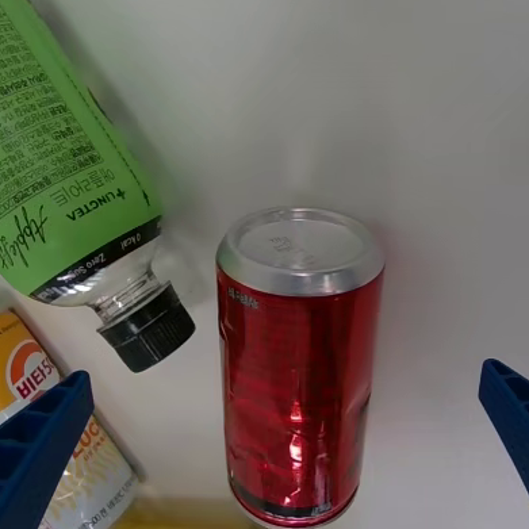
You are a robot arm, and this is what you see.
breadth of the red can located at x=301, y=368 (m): 0.05
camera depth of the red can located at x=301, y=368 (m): 0.15
